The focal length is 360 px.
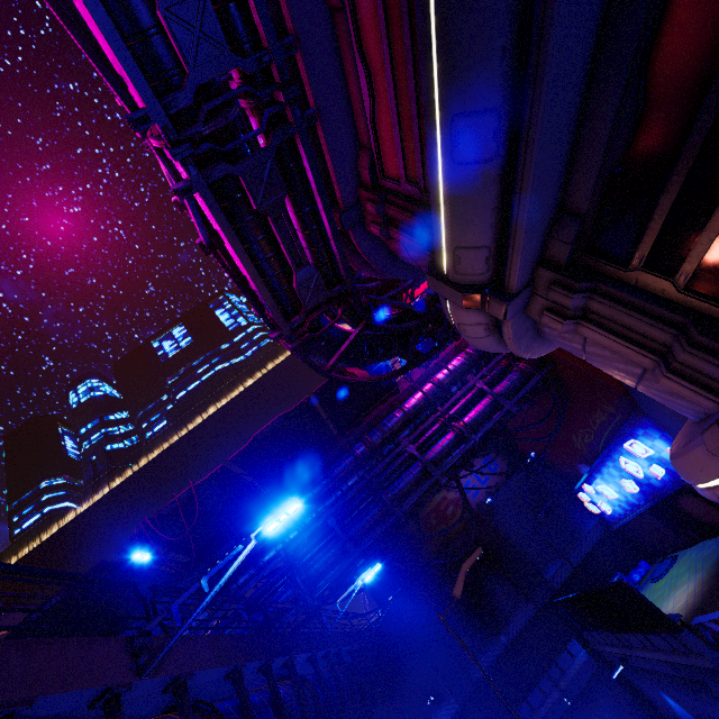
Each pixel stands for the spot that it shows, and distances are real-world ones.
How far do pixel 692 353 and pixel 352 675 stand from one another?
1629 cm

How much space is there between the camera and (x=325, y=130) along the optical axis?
7.31 meters

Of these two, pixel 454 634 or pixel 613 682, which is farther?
pixel 613 682

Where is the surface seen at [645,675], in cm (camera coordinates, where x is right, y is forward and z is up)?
(1294, 1627, -1431)

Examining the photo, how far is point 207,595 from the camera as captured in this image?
5.82 meters

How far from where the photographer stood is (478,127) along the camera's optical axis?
4.30 meters

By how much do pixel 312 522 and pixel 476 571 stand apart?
13156mm

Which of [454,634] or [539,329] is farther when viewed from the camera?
[454,634]

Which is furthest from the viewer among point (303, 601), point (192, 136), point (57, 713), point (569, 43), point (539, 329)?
point (303, 601)

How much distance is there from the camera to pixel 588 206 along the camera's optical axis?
4910mm

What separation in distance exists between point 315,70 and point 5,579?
30.8ft

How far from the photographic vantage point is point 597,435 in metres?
19.8

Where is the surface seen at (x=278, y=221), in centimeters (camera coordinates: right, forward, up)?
(-172, 760, 291)

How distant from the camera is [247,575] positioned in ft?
53.7

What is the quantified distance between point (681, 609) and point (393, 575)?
16.7m

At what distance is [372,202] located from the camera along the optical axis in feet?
27.0

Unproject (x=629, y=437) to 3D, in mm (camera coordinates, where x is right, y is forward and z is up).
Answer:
(12659, 16844, -3658)

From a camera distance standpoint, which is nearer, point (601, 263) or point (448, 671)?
point (601, 263)

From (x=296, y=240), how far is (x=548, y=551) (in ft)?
83.7

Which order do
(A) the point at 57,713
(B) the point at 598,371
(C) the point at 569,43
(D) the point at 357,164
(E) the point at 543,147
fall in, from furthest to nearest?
(B) the point at 598,371 → (D) the point at 357,164 → (A) the point at 57,713 → (E) the point at 543,147 → (C) the point at 569,43

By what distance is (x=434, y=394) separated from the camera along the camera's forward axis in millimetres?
19328

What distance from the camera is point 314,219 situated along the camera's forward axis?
332 inches

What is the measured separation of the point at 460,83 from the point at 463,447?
15.4 meters
